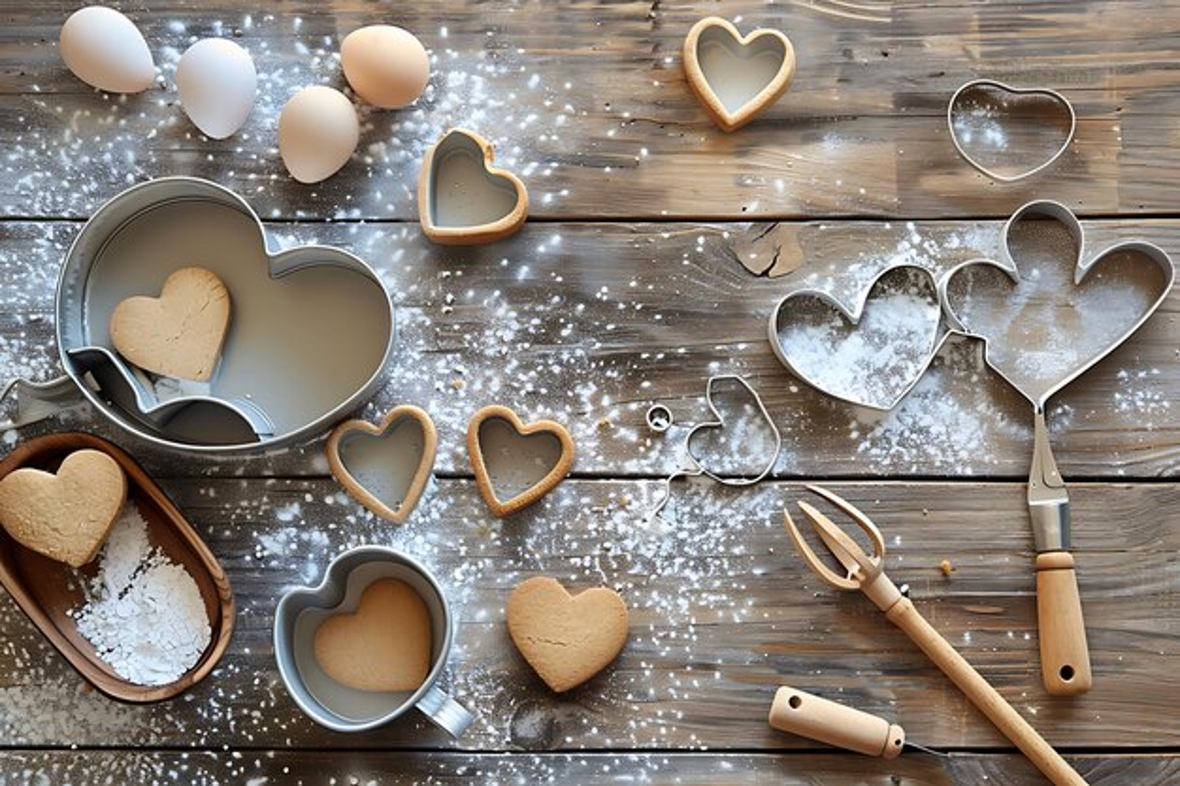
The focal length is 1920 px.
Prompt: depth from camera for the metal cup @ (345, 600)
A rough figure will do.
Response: 1.05 meters

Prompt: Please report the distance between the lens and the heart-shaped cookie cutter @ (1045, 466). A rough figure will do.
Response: 1.05 meters

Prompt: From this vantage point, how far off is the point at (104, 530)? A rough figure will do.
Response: 1.04 meters

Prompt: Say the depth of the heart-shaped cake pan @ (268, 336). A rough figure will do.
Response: 1.07 meters

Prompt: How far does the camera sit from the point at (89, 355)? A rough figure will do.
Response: 1.04 meters

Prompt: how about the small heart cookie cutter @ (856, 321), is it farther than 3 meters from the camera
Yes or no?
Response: no

